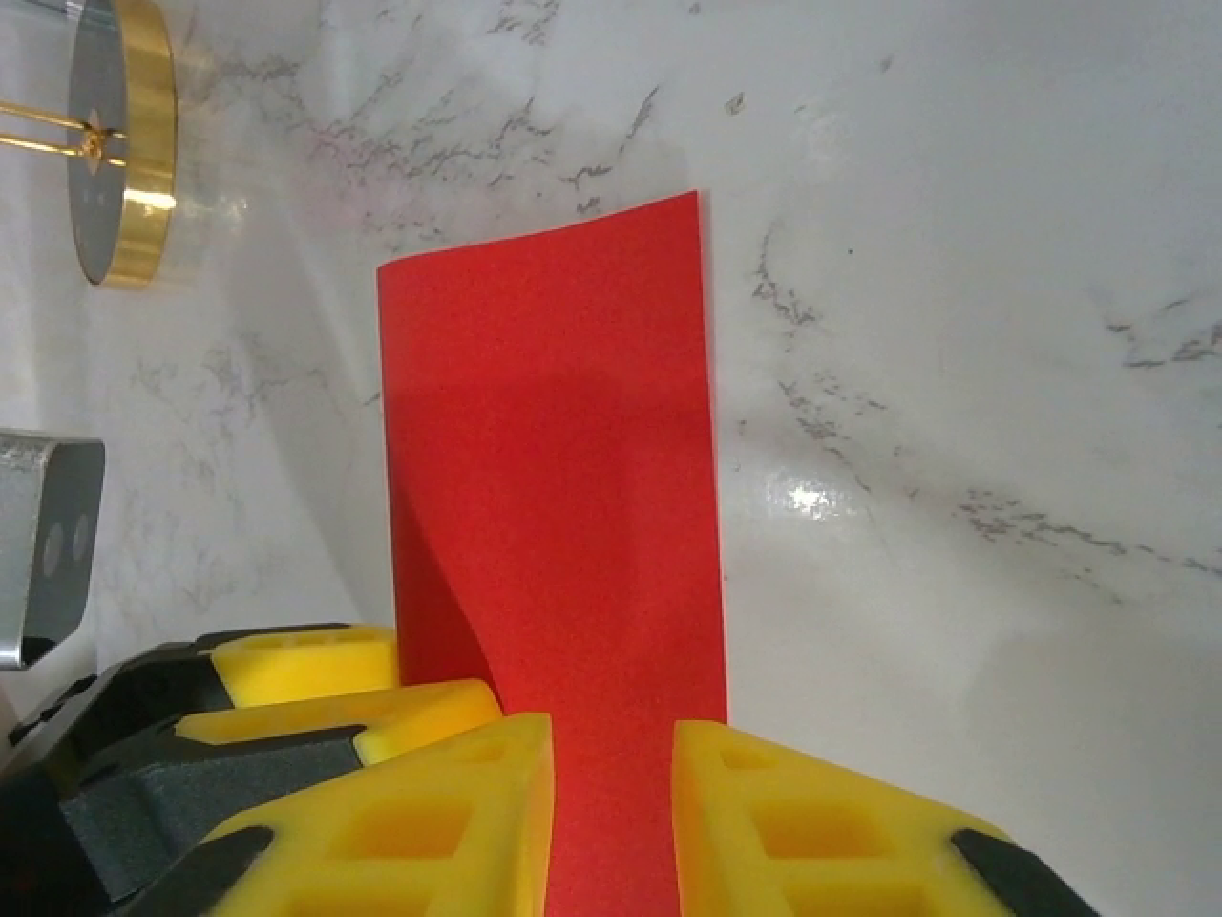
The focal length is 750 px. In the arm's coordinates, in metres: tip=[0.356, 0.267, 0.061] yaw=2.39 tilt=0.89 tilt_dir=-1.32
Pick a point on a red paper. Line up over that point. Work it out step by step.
Red paper: pixel (548, 419)
Spot straight below the gripper: (818, 680)
Offset right in the picture ≈ -0.060 m
Offset up in the picture ≈ 0.045 m
Picture right, in the arm's axes = (cos(yaw), sin(yaw)) = (cos(2.39), sin(2.39)) = (-0.731, 0.683)
Picture up, in the arm's axes = (-sin(yaw), cos(yaw)) = (-0.683, -0.731)
Move = offset right · picture right + offset up · picture up = -0.060 · (-0.731, 0.683) + 0.045 · (-0.683, -0.731) = (0.013, -0.074) m
New position = tip + move = (0.356, 0.267) + (0.013, -0.074) = (0.369, 0.193) m
Length of the move = √(0.013² + (-0.074)²) = 0.075 m
Lined up to begin with (within 0.02 m)? 0.075 ≥ 0.02, so no
